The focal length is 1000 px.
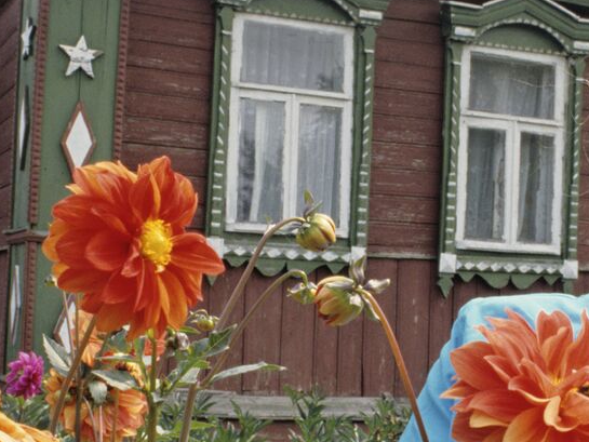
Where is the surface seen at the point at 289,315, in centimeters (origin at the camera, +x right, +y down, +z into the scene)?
(-3, 57, 603)

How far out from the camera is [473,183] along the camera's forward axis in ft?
22.0

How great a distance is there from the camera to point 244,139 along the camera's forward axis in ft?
19.8

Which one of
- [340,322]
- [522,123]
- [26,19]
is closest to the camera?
[340,322]

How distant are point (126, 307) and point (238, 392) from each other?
5.14m

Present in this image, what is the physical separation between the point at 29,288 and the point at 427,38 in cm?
302

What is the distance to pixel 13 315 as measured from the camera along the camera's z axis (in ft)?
18.2

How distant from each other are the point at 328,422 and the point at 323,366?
1257mm

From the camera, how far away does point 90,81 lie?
544 centimetres

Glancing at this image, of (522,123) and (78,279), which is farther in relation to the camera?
(522,123)

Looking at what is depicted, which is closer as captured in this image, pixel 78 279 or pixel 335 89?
pixel 78 279

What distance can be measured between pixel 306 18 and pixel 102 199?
538 cm

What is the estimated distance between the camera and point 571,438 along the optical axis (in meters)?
0.59

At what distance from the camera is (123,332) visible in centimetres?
118

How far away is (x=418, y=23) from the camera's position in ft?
21.5

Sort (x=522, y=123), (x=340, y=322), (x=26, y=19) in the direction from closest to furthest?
1. (x=340, y=322)
2. (x=26, y=19)
3. (x=522, y=123)

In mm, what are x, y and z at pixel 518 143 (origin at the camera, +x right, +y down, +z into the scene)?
(1508, -522, 6766)

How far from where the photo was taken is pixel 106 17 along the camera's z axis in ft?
18.1

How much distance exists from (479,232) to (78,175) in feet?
19.6

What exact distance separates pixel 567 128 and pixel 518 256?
0.96m

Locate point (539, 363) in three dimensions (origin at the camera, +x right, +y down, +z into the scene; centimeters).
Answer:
(16, 9, 64)

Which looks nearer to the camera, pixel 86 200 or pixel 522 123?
pixel 86 200

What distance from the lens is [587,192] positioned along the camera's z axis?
7090mm
